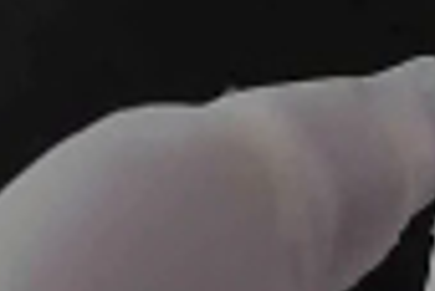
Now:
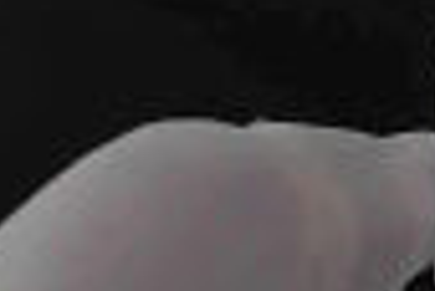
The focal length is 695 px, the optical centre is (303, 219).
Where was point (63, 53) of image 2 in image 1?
[86, 82]
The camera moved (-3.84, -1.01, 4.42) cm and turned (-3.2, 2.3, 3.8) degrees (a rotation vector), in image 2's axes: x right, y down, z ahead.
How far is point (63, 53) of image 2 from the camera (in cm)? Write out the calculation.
Same point in image 1: (86, 82)
Lens distortion: too large to triangulate
Depth ≈ 85.9 cm
